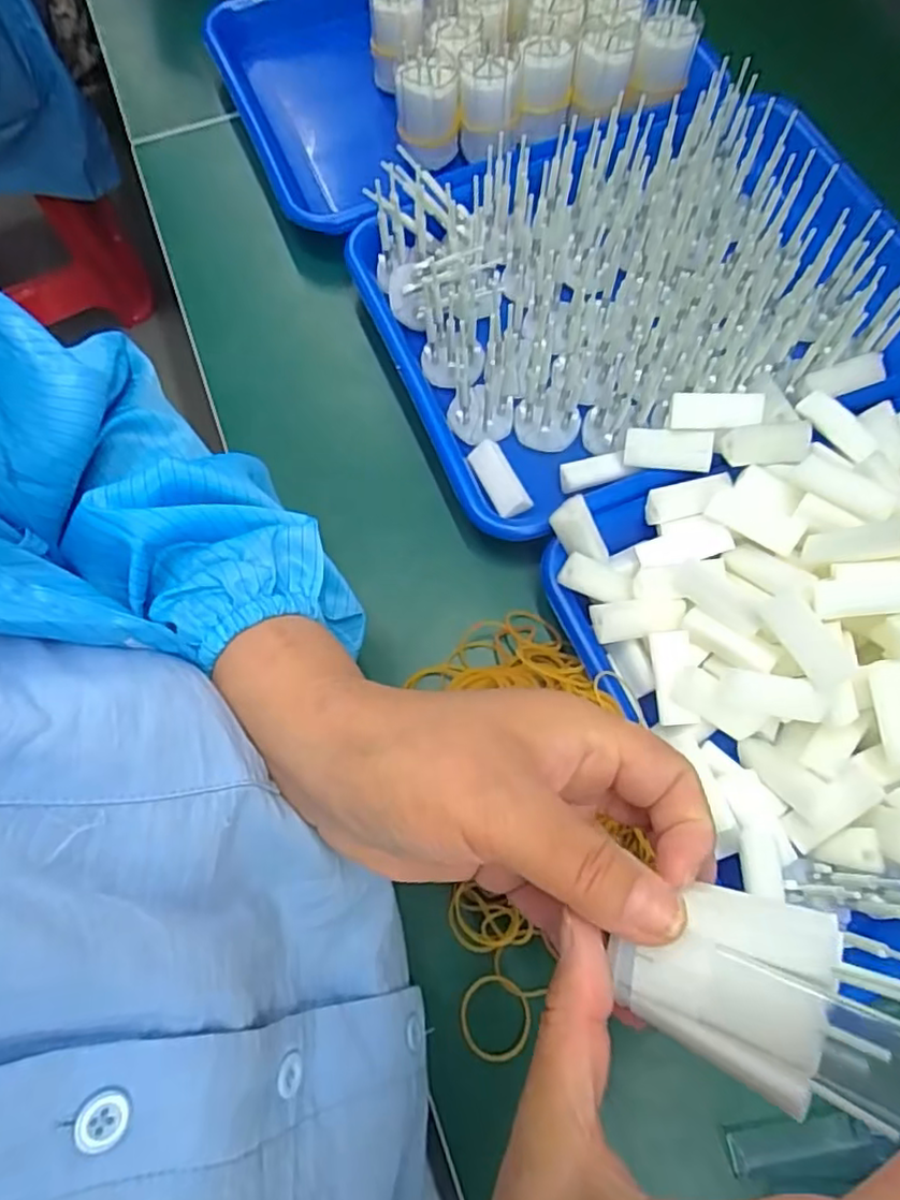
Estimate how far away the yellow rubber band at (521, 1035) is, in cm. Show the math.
Edges: (507, 977), (482, 1061)
Physical size ≈ 3.9 cm
Apparent size = sqrt((507 - 482)^2 + (1061 - 977)^2) = 88 px
Focal length ≈ 680 px
Depth = focal length * physical size / apparent size = 680 * 3.9 / 88 = 30.1 cm
